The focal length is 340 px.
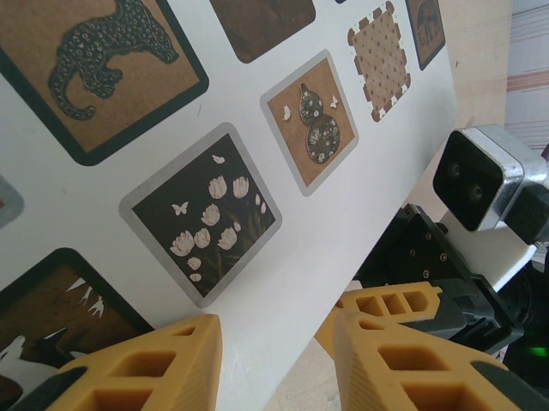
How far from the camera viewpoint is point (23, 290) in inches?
2.54

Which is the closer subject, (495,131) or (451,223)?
(495,131)

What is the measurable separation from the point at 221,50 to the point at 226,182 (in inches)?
1.39

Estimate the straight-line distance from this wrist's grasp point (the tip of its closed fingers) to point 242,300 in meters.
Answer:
0.014

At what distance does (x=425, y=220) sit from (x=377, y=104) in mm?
88

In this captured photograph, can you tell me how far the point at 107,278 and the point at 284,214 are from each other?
2.21 inches

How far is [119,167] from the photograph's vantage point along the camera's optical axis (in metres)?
0.075

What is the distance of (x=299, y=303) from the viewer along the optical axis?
0.119m

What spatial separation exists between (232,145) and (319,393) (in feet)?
0.822

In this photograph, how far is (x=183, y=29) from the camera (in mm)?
81

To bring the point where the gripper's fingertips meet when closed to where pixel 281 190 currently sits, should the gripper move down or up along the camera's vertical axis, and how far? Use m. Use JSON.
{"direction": "up", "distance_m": 0.038}

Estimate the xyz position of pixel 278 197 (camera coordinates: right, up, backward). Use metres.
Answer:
(0.002, 0.002, -0.108)

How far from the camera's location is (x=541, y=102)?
22.47 inches

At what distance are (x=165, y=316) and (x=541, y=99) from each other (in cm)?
72.3

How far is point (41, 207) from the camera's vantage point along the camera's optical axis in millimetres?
65

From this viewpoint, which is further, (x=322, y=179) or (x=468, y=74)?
(x=468, y=74)

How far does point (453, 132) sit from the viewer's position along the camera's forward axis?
0.169 meters

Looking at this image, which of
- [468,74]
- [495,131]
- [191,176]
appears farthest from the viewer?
[468,74]

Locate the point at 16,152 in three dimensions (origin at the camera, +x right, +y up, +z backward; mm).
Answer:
(-48, 9, -62)

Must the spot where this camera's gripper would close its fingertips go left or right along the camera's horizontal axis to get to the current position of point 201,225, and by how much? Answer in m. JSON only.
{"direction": "left", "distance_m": 0.020}

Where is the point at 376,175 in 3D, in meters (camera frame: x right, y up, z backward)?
(0.046, 0.012, -0.145)

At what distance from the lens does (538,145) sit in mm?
579

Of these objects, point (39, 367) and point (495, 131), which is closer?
point (39, 367)

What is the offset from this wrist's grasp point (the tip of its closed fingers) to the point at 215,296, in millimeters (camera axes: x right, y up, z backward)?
(-17, 8, -1)

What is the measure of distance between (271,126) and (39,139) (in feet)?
0.199

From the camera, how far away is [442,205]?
40.4 cm

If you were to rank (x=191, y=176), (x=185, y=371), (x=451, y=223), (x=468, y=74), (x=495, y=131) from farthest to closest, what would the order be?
(x=468, y=74)
(x=451, y=223)
(x=495, y=131)
(x=191, y=176)
(x=185, y=371)
